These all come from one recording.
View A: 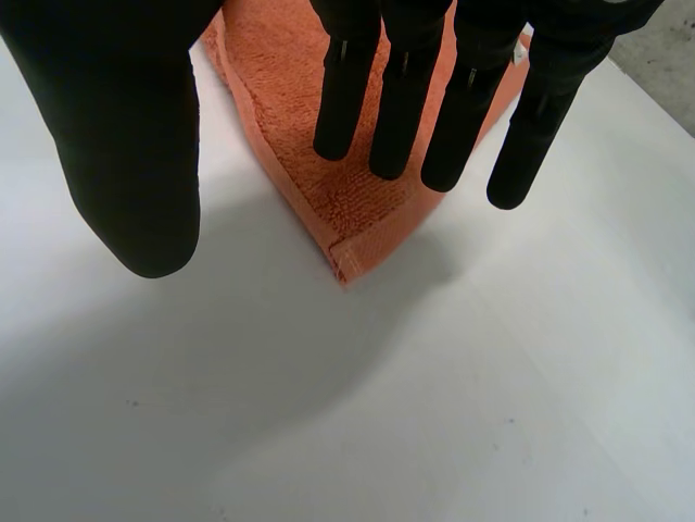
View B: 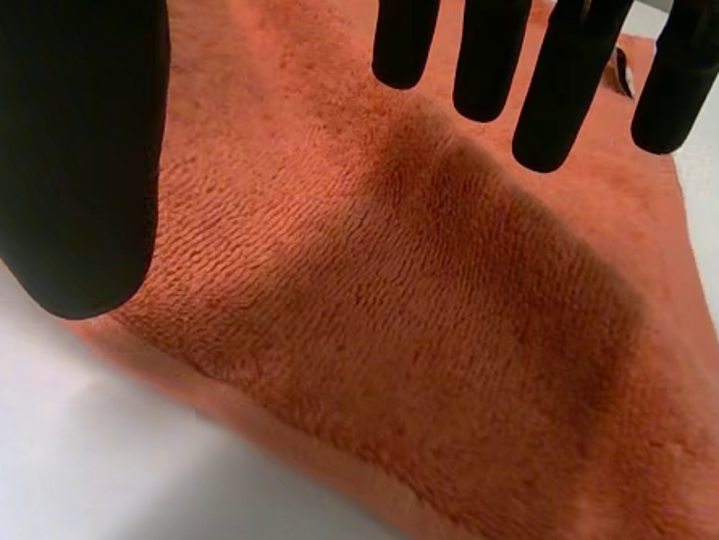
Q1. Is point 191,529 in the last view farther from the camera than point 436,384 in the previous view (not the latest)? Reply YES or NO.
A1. NO

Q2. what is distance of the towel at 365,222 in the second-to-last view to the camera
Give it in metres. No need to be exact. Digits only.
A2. 0.17

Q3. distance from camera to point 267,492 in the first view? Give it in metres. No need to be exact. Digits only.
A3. 0.13

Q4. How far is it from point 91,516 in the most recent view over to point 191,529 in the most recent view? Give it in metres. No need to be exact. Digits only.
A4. 0.02

